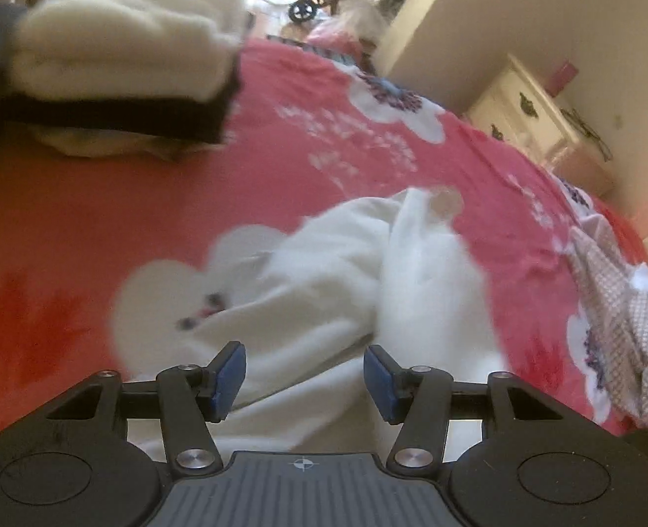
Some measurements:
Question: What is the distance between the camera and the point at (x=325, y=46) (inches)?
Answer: around 57.4 in

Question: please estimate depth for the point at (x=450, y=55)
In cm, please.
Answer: around 134.7 cm

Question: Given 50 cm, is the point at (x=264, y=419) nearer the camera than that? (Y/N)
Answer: Y

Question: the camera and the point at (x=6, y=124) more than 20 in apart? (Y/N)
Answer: N

